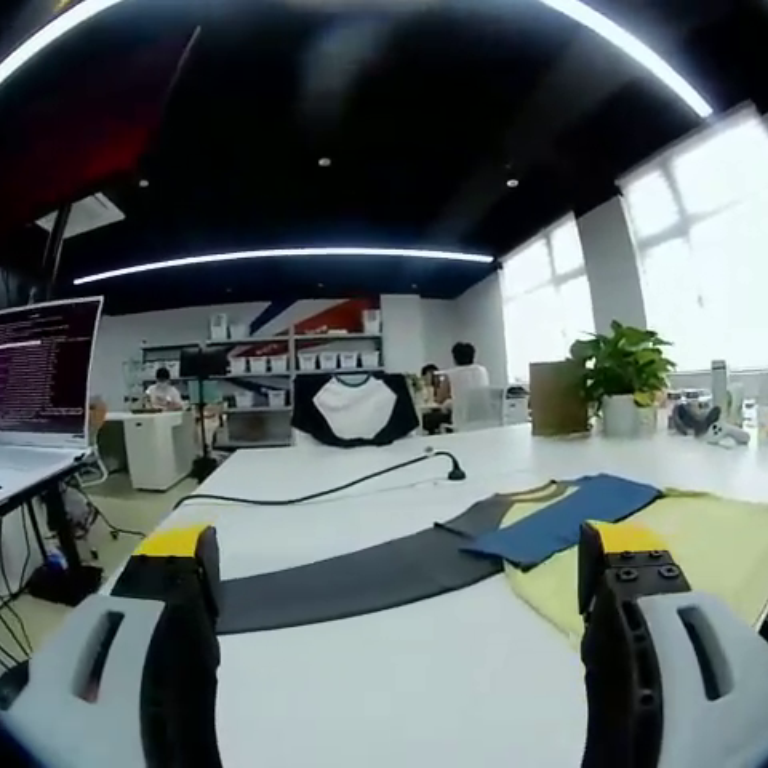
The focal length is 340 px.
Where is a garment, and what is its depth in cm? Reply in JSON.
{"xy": [346, 415], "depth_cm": 122.6}
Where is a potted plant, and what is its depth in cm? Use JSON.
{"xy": [626, 367], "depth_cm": 86.9}
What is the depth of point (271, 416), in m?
4.78
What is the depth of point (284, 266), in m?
4.39
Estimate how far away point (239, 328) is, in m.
5.09
